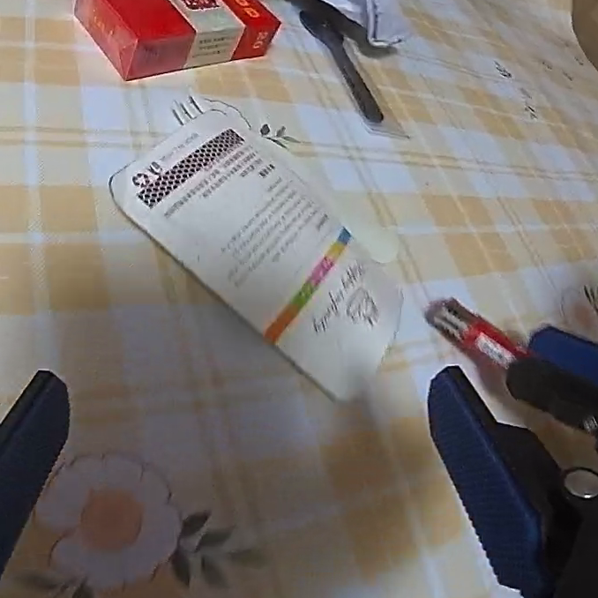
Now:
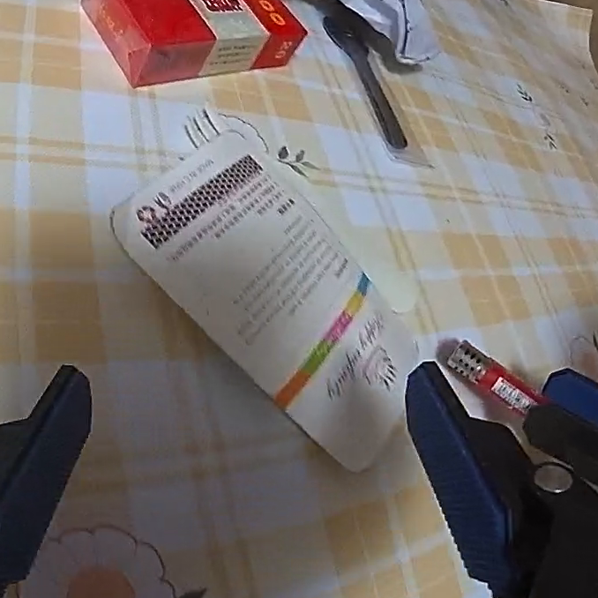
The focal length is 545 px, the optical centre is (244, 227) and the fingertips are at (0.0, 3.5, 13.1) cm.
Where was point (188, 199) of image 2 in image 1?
[177, 166]
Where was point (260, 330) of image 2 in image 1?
[247, 274]
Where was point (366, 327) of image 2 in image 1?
[347, 271]
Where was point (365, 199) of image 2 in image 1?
[345, 167]
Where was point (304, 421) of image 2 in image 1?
[294, 354]
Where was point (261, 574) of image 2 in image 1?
[263, 498]
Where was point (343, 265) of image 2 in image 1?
[323, 220]
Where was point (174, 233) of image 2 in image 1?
[166, 194]
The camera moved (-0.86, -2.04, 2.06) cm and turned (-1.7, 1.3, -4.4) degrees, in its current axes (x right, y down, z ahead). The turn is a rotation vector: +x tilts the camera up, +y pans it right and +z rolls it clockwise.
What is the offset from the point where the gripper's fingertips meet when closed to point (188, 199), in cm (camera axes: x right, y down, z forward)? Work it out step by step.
Same point in image 1: (177, 166)
Lens distortion: small
Corrected for the turn = (177, 166) rotated by (1.7, -1.3, 4.4) degrees = (170, 144)
Disparity in y = 144 - 199 = -55 px
Pixels from centre = 144 - 227 = -83 px
Depth = (focal length * move down - pixels from centre * move ahead) / disparity = (545 * (-2.04) - (-83) * 2.06) / (-55) = (-1111.8 - (-170.98)) / (-55) = -940.82 / (-55) = 17.1 cm
Right of the camera = (x - centre x) * depth / focal length = (188 - 244) * 17.1 / 545 = -1.8 cm
Down from the camera = (y - centre y) * depth / focal length = (199 - 227) * 17.1 / 545 = -0.9 cm
Offset = (right, down, depth) - fingertips = (-1.8, -0.9, 17.1) - (0.0, 3.5, 13.1) = (-1.8, -4.4, 4.0) cm
Between the fingers? no
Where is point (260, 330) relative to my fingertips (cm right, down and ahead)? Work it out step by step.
Same point in image 1: (247, 274)
Lens distortion: small
Corrected for the turn = (247, 274) rotated by (1.7, -1.3, 4.4) degrees = (232, 257)
Disparity in y = 257 - 330 = -73 px
Pixels from centre = 257 - 227 = 30 px
Depth = (focal length * move down - pixels from centre * move ahead) / disparity = (545 * (-2.04) - 30 * 2.06) / (-73) = (-1111.8 - 61.8) / (-73) = -1173.6 / (-73) = 16.1 cm
Right of the camera = (x - centre x) * depth / focal length = (260 - 244) * 16.1 / 545 = 0.5 cm
Down from the camera = (y - centre y) * depth / focal length = (330 - 227) * 16.1 / 545 = 3.0 cm
Offset = (right, down, depth) - fingertips = (0.5, 3.0, 16.1) - (0.0, 3.5, 13.1) = (0.5, -0.5, 3.0) cm
Between the fingers? no
